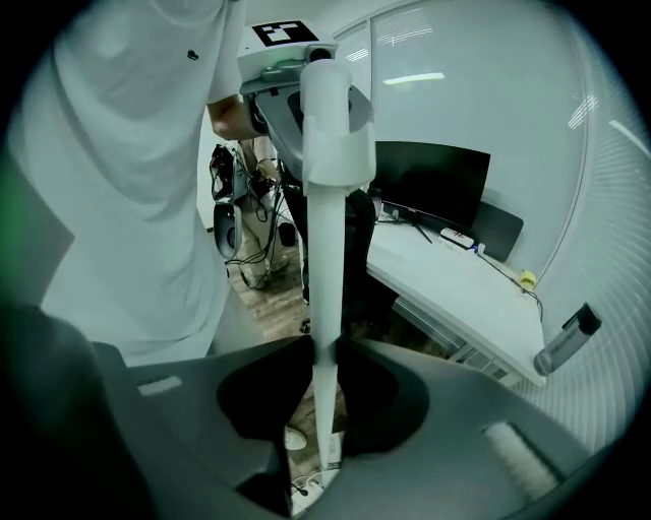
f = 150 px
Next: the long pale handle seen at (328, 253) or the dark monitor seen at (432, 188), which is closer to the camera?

the long pale handle

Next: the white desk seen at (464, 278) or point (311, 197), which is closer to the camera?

point (311, 197)

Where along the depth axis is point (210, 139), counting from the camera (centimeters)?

167.8cm

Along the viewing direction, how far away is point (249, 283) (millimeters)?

1457mm

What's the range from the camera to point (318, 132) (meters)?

0.062m

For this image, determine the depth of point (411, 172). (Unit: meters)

0.674m

